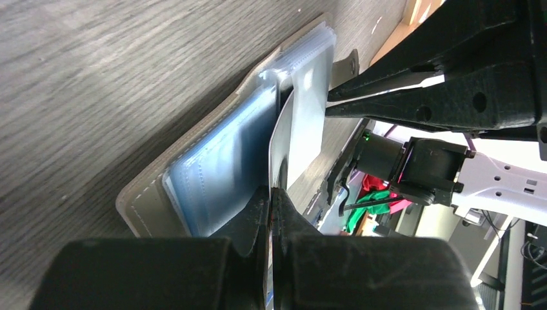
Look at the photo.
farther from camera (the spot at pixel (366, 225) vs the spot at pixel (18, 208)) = the spot at pixel (366, 225)
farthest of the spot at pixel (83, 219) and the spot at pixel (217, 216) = the spot at pixel (217, 216)
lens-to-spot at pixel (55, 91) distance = 6 cm
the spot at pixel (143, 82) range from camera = 8 cm
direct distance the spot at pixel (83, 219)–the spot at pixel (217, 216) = 5 cm
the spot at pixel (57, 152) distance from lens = 7 cm
